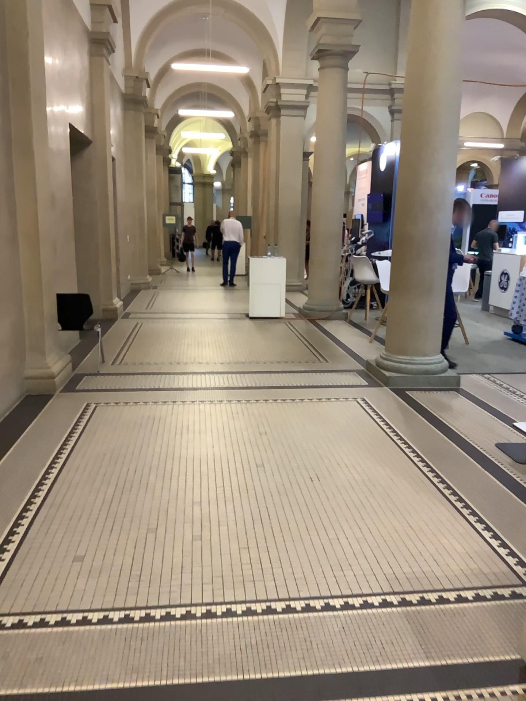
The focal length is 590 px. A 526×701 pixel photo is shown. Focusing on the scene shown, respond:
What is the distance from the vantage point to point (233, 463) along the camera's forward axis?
3.73m

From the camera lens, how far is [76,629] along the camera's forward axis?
2.20m

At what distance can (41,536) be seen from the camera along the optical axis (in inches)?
111

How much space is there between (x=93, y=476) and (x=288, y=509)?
120 centimetres

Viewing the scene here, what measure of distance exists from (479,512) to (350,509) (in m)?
0.69

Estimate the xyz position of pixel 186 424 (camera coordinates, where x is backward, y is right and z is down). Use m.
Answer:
(-4.44, -0.57, 0.62)

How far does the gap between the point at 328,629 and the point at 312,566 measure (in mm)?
410

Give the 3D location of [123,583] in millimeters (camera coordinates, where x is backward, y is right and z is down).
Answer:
(-2484, -587, 1019)

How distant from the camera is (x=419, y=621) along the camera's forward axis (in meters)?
2.28

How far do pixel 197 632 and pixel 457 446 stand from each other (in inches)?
98.0

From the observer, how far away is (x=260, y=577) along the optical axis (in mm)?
2541

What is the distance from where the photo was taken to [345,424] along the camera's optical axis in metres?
4.49

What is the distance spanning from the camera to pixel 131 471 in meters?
3.58

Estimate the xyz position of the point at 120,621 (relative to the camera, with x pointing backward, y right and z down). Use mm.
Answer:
(-2250, -542, 1070)

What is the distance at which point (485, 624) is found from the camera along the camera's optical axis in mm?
2266

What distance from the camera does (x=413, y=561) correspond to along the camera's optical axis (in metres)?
2.68
